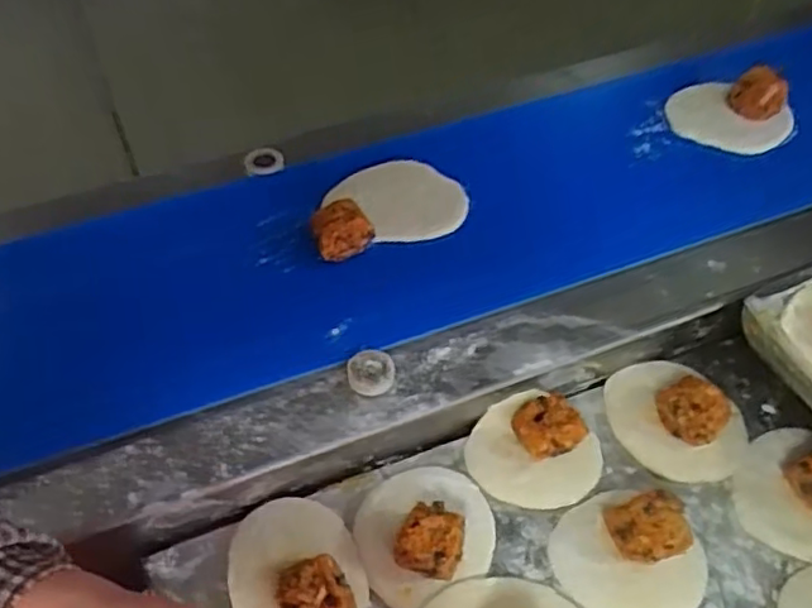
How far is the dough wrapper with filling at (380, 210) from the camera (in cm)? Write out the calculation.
Edge pixels: (310, 225), (465, 190)
True size ≈ 11.8 cm
Size in pixels = √((465 − 310)² + (225 − 190)²) = 159 px
Focal length ≈ 730 px
Depth = focal length × true size ÷ size in pixels = 730 × 11.8 ÷ 159 = 54.2 cm
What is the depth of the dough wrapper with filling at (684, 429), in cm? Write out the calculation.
Edge pixels: (608, 422), (745, 422)
True size ≈ 9.1 cm
Size in pixels = 745 − 608 = 137 px
Depth = focal length × true size ÷ size in pixels = 730 × 9.1 ÷ 137 = 48.5 cm
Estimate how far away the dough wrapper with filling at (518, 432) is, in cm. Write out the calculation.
Edge pixels: (463, 452), (602, 452)
True size ≈ 8.9 cm
Size in pixels = 602 − 463 = 139 px
Depth = focal length × true size ÷ size in pixels = 730 × 8.9 ÷ 139 = 46.7 cm
